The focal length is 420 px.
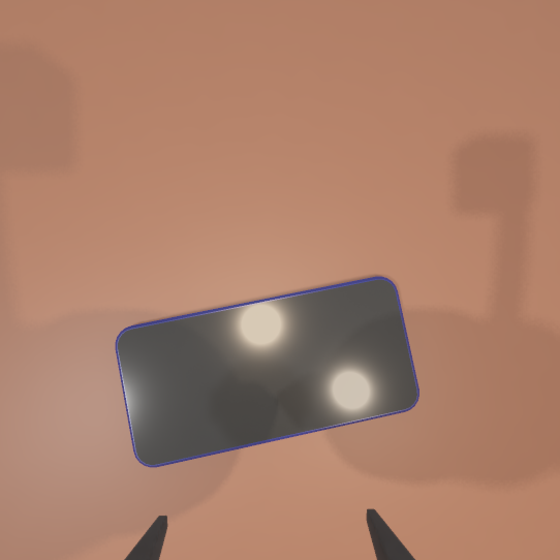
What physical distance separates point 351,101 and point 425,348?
15.3cm

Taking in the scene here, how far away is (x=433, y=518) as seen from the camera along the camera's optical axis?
239 mm

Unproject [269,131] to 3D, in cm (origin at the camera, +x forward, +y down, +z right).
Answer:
(25.1, -8.8, -0.6)

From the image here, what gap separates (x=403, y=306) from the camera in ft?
0.81

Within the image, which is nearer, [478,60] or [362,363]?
[362,363]

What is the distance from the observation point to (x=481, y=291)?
25.0 cm

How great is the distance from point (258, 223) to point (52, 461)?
0.570 feet

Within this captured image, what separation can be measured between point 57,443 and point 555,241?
31.0 centimetres

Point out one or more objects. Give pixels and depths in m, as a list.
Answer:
- phone (266, 370): 0.233 m

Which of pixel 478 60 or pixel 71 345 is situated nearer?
pixel 71 345

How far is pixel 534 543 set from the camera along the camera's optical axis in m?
0.24

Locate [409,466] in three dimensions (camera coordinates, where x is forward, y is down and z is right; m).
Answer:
(0.240, 0.106, 0.074)

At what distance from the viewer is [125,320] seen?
23.9 centimetres

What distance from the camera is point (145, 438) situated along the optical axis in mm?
227

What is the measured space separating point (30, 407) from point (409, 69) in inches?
11.58

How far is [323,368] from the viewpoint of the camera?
0.23 meters

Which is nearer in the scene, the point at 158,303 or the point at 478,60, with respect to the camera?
the point at 158,303

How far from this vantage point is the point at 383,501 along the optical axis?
23.8 cm
